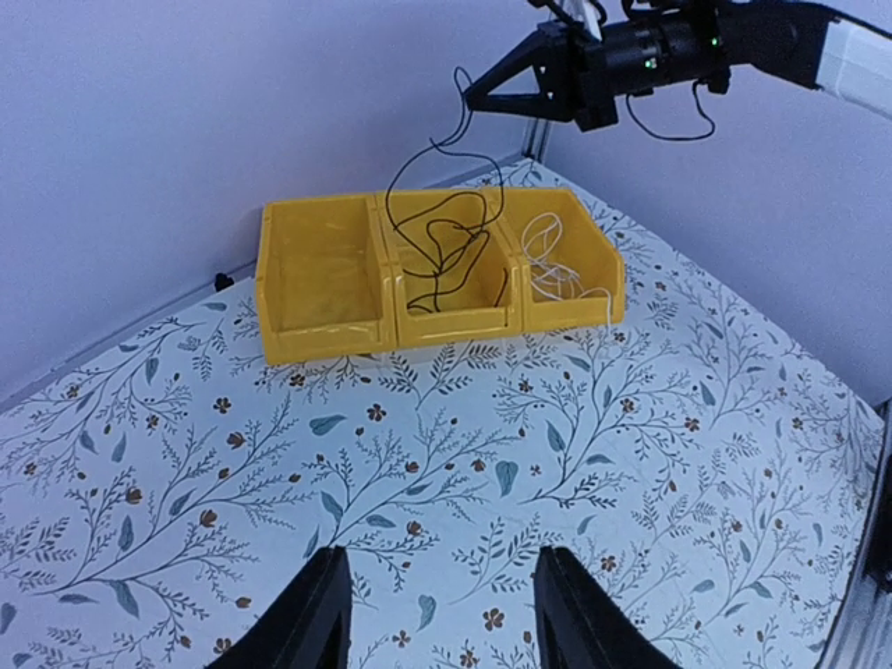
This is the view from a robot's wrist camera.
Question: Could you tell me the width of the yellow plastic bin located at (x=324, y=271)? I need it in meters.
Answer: About 0.120 meters.

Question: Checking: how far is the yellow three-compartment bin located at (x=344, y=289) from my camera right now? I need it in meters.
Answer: 0.502 meters.

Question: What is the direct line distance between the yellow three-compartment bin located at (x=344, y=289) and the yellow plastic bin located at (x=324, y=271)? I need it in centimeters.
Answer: About 3.8 centimeters.

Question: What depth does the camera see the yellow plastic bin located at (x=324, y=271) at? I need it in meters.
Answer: Around 0.516 meters.

